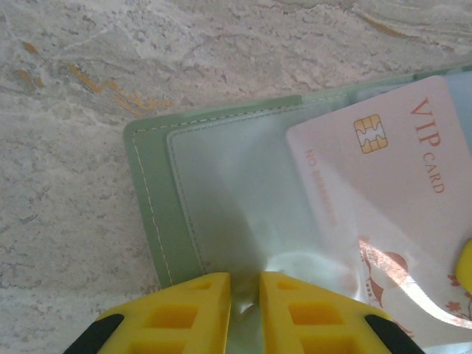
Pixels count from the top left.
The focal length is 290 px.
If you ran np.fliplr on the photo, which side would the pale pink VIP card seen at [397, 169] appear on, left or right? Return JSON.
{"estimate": "left"}
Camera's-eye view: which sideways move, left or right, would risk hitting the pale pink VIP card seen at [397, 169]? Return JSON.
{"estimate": "right"}
